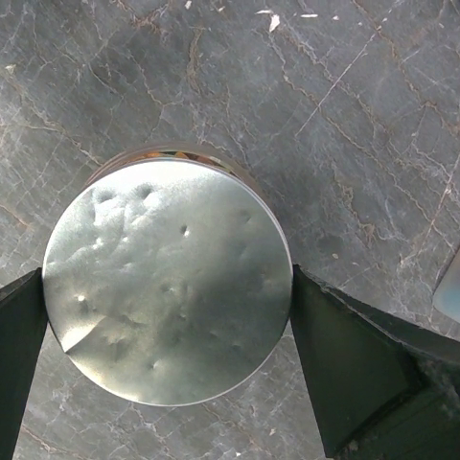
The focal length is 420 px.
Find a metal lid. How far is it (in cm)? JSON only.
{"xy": [167, 272], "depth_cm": 13.2}
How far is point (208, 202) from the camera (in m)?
0.129
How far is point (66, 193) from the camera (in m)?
0.208
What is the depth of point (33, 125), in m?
0.201
